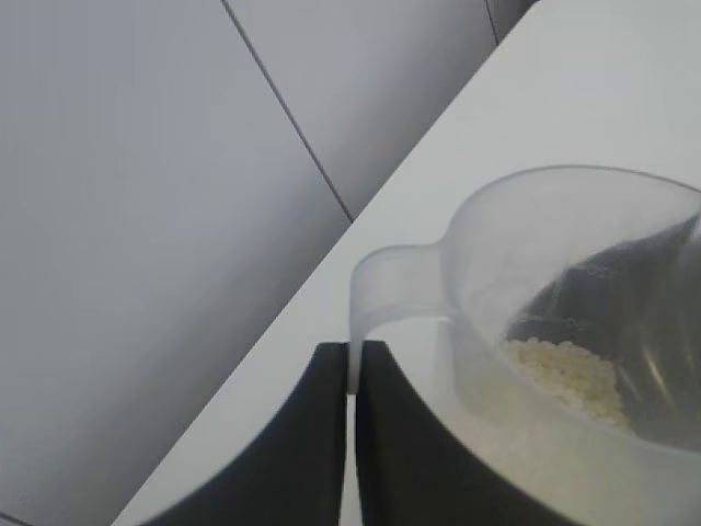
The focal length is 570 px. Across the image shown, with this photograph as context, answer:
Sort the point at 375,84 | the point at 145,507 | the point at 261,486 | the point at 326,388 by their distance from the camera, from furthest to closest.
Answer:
the point at 375,84, the point at 145,507, the point at 326,388, the point at 261,486

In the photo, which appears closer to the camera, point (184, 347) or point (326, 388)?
point (326, 388)

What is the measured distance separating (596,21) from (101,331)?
0.544 m

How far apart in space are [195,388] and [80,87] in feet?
0.964

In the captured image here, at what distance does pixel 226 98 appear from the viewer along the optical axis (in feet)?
1.678

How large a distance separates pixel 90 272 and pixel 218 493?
0.437 m

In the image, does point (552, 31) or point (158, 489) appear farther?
point (552, 31)

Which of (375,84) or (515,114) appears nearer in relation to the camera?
(515,114)

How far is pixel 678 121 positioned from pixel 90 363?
1.663ft

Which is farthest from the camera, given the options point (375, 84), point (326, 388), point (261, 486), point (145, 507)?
point (375, 84)

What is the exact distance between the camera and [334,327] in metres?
0.450

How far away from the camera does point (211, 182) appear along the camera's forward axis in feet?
1.710

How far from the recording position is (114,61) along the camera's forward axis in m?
0.435

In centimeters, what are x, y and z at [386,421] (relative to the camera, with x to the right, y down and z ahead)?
(0.4, 2.6, 8.7)

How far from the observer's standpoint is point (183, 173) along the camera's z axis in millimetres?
498

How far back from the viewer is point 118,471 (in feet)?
1.688

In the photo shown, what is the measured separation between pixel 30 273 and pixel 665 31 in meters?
0.567

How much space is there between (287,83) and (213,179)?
12.1cm

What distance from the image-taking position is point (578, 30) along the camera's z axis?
56.6cm

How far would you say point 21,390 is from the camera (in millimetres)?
438

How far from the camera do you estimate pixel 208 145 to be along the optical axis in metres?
0.510

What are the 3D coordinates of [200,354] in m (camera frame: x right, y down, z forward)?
(-0.152, 0.103, 0.553)

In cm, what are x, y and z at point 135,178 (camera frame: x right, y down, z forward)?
(-18.3, -5.8, 46.8)
